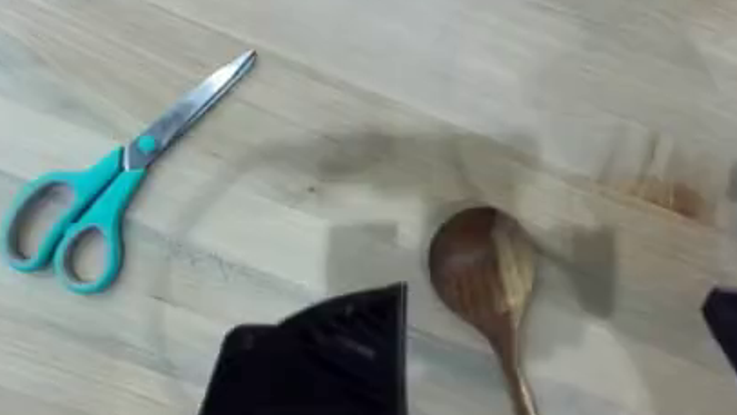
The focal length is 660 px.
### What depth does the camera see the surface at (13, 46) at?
Close to 45.3 cm.

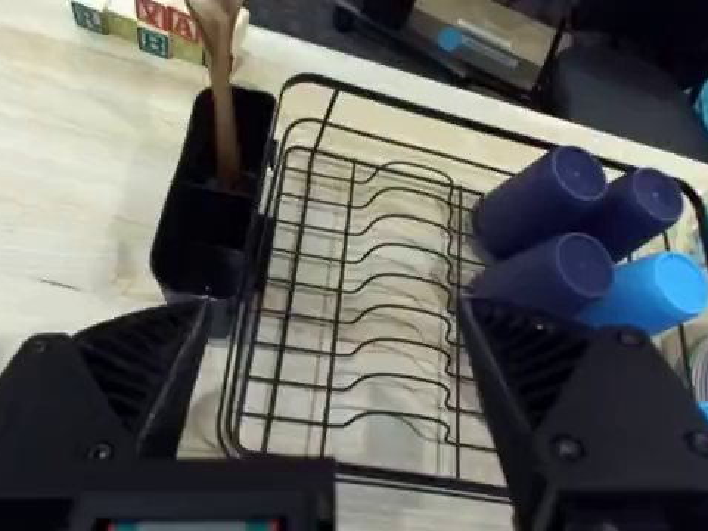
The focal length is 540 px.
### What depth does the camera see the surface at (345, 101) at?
Close to 55.6 cm.

